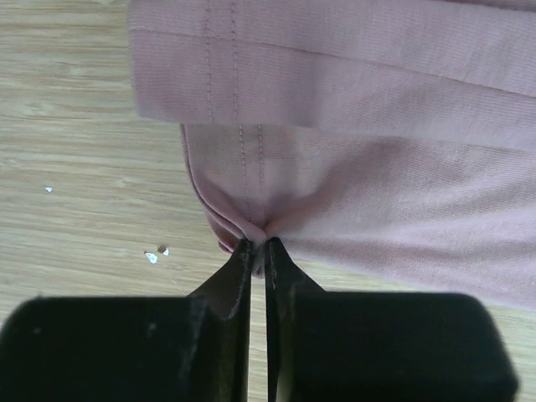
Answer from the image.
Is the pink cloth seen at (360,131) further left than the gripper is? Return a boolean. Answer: False
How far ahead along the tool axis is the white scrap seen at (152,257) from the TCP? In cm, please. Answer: 0.8 centimeters along the approach axis.
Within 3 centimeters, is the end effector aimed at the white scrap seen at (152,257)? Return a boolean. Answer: False
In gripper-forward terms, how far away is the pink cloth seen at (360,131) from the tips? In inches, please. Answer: Approximately 0.5 inches.
